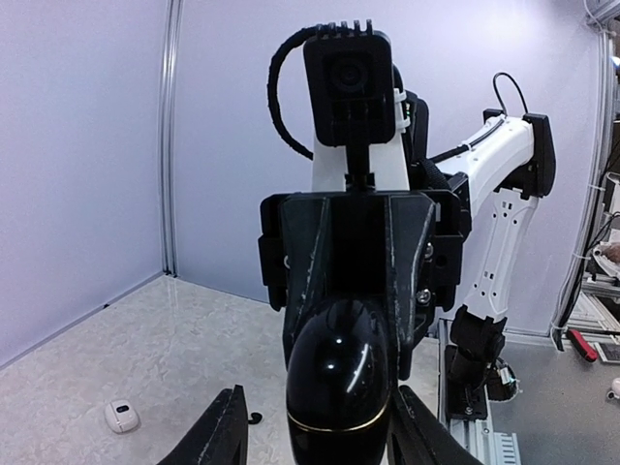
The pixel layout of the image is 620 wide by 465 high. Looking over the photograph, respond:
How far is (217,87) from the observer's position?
0.757m

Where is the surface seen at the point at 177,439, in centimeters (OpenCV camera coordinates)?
(-18.1, 27.9, 38.2)

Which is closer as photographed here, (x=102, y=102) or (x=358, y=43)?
(x=358, y=43)

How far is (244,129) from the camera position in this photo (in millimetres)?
764

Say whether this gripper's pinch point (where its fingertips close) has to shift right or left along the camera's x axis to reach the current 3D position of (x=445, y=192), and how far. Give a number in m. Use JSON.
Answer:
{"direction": "right", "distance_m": 0.065}

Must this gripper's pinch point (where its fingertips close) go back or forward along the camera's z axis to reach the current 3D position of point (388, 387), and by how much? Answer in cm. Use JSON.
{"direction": "back", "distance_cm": 2.4}

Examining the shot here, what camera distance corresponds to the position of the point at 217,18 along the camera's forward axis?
709 mm

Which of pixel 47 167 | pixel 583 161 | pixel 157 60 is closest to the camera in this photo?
pixel 47 167

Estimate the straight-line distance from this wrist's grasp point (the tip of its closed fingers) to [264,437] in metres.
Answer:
0.393

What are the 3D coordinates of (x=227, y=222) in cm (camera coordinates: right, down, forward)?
(-21.0, -2.7, 84.3)

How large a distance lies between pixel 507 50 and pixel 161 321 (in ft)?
2.973

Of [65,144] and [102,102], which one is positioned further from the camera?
[102,102]

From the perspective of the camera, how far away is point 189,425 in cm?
40.9

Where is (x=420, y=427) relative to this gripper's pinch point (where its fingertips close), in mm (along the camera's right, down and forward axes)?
(24, -6, -27)

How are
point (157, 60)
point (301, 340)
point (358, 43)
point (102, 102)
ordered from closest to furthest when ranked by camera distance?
point (301, 340) → point (358, 43) → point (102, 102) → point (157, 60)

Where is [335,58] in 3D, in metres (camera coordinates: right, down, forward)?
(0.010, -0.069, 0.124)

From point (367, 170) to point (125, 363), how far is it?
0.558 metres

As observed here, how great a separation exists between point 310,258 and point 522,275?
71.5 cm

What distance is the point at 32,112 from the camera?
454mm

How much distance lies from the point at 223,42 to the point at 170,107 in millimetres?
220

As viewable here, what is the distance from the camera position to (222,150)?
0.796 m

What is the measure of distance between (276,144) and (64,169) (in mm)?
466

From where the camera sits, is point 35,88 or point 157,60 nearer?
point 35,88

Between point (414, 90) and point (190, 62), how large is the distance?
551mm

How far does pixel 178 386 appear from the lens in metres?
0.484

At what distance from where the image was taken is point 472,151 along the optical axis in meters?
0.314

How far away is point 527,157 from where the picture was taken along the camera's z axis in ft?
1.167
